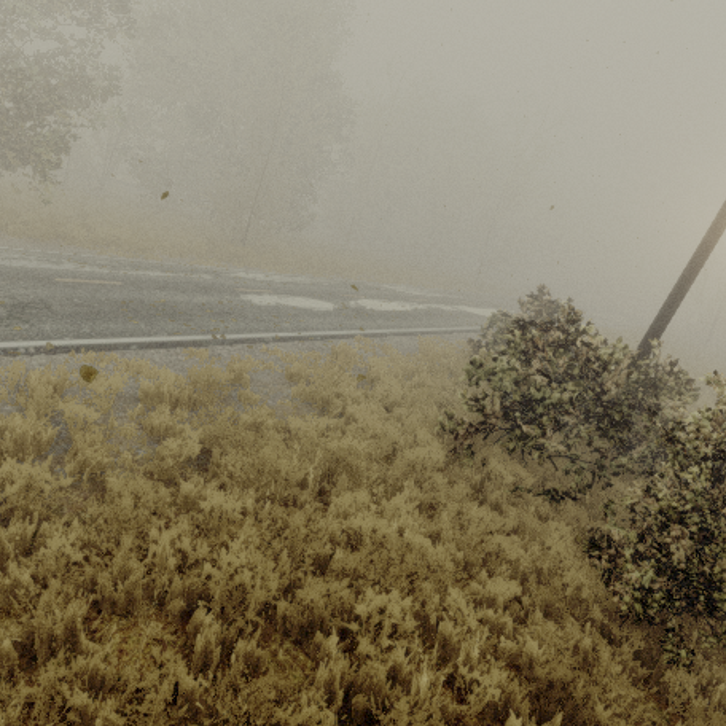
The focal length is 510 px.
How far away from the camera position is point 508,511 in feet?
23.7

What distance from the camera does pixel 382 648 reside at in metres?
4.44

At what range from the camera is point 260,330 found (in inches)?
489

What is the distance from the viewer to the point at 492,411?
7.65 m

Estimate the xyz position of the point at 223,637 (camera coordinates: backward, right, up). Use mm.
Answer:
(-4337, -1105, -2169)

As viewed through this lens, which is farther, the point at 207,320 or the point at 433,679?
the point at 207,320

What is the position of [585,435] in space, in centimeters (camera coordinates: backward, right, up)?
(-802, 350, -110)

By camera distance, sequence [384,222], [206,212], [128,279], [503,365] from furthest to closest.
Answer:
[384,222] > [206,212] > [128,279] > [503,365]

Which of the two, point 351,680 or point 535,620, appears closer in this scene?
point 351,680

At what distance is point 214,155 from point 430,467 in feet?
105

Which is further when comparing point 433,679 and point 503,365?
point 503,365

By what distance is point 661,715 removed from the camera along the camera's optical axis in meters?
4.95

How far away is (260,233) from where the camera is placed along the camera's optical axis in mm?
25587

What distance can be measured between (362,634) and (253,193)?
81.7 feet

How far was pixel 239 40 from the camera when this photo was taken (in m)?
29.8

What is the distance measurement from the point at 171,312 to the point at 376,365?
483cm

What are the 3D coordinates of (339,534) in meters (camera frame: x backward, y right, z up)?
(-5.75, -0.24, -1.83)

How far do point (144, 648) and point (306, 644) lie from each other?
1320 mm

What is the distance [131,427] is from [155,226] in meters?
20.6

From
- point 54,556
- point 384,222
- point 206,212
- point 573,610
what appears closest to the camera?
point 54,556

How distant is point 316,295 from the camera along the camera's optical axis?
59.5ft

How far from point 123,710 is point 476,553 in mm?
3781
